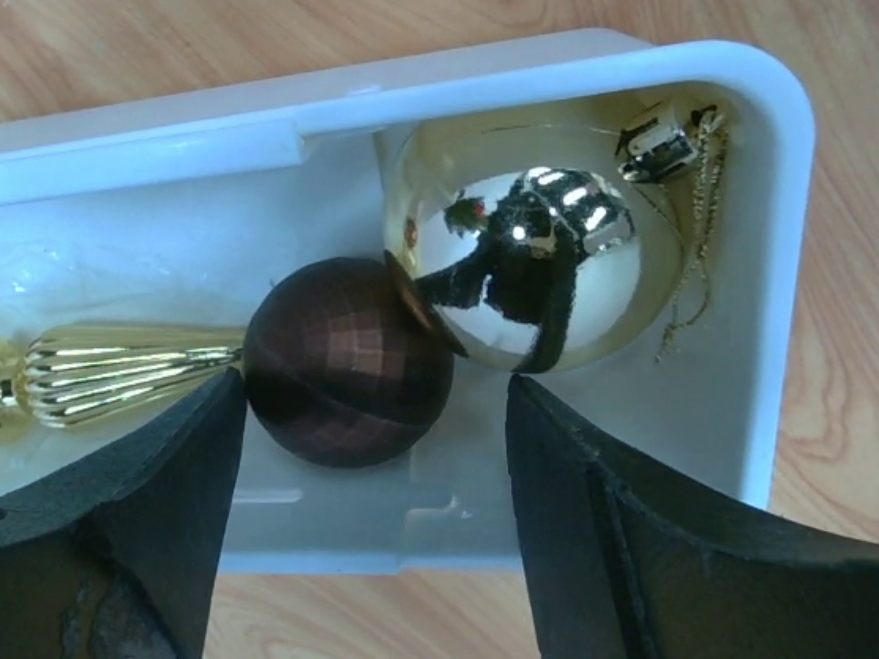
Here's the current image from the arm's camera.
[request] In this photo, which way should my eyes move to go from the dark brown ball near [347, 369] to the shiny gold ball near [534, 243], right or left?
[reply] right
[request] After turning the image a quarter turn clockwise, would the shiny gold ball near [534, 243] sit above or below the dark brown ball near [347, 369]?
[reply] below
